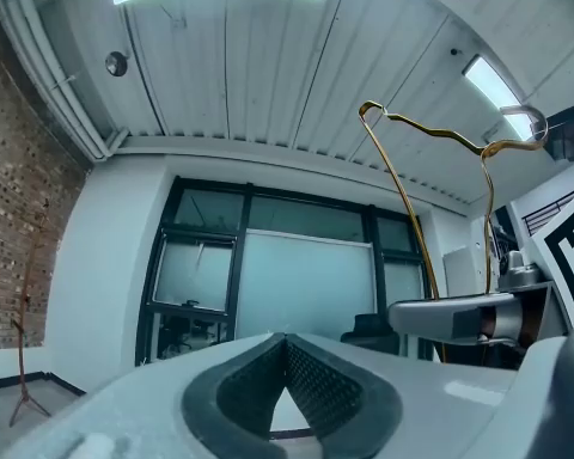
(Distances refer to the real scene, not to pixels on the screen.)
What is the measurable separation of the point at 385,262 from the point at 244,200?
1886 mm

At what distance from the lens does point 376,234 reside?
221.0cm

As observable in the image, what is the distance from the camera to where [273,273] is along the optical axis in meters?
1.799

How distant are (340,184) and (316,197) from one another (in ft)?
1.143

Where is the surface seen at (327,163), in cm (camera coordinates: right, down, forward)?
(45.7, -76.3, 200.9)

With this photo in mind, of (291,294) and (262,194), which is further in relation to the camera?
(262,194)

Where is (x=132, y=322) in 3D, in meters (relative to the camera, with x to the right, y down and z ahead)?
(-1.364, 0.787, 1.149)

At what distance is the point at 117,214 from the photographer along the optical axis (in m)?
1.381

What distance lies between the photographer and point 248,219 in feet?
6.407

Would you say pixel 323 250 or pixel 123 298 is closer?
pixel 123 298

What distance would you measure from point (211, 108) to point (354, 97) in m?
1.297

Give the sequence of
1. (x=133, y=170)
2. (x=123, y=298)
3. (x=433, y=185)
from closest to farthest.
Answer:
(x=123, y=298) < (x=133, y=170) < (x=433, y=185)

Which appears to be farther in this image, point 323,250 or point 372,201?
point 372,201

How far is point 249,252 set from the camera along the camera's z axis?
182.8 centimetres

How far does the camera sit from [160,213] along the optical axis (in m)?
1.671

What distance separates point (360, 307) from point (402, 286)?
0.701m

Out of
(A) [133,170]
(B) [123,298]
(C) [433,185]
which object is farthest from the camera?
(C) [433,185]

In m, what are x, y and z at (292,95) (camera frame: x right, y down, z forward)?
(0.054, -1.174, 1.400)

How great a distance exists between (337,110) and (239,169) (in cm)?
114.5

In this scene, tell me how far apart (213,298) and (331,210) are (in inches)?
69.17

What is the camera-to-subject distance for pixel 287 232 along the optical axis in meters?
2.085

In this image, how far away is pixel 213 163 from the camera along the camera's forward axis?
1.802 metres

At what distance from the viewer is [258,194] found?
2.147 m
